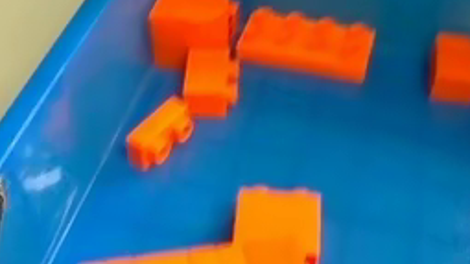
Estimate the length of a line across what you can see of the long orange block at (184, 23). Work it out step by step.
Actual span ~ 3.7 cm
Endpoints: (150, 23), (235, 23)
Apparent span = 235 - 150 = 85 px
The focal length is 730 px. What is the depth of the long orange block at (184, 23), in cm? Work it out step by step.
Distance from the camera = focal length * actual span / apparent span = 730 * 3.7 / 85 = 31.8 cm
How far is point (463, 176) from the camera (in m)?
0.281
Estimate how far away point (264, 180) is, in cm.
28.3
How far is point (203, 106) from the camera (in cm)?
30.3
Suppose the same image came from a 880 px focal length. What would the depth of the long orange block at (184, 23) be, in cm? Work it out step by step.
Distance from the camera = focal length * actual span / apparent span = 880 * 3.7 / 85 = 38.3 cm
